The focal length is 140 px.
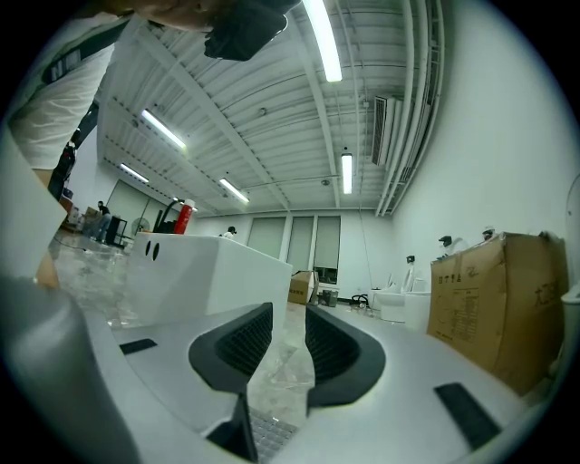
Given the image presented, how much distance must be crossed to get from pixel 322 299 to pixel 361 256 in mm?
1748

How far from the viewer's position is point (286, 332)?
101.2 centimetres

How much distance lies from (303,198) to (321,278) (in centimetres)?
236.0

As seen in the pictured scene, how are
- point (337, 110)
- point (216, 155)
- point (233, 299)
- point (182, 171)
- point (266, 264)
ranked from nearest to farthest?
point (233, 299), point (266, 264), point (337, 110), point (216, 155), point (182, 171)

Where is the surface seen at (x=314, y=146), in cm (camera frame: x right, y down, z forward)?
(43.8, -165.7, 231.0)

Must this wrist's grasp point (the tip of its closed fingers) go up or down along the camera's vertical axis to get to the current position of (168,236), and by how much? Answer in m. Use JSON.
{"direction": "up", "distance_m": 0.042}

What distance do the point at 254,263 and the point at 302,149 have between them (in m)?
2.595

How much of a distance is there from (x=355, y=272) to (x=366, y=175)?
2.392m

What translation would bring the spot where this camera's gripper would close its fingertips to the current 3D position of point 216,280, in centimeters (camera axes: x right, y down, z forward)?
(-22.1, 9.0, 26.9)

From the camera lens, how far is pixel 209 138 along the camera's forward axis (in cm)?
226.4

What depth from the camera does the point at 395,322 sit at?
1.404 m

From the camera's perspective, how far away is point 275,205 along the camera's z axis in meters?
4.406

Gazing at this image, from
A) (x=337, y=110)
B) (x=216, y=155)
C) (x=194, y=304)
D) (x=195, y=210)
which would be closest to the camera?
(x=194, y=304)

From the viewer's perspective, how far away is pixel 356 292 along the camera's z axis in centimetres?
309.6

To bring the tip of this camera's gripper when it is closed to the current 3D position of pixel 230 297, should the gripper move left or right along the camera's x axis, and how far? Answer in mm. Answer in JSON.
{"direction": "left", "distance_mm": 202}

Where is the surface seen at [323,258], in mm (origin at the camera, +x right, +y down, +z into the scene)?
(942, 712, 3786)

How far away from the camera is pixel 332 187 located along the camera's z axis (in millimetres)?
3260

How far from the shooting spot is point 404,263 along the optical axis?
2.384m

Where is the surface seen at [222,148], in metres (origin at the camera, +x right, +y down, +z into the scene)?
(-1.497, -1.877, 2.522)

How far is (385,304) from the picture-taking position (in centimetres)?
159.3

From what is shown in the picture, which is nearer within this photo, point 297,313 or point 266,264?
point 266,264

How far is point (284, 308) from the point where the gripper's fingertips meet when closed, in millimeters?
909

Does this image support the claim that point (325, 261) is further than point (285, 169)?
Yes

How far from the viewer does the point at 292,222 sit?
4.485 m

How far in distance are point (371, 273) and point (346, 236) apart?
1.174 metres

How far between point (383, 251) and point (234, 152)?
171.27 inches
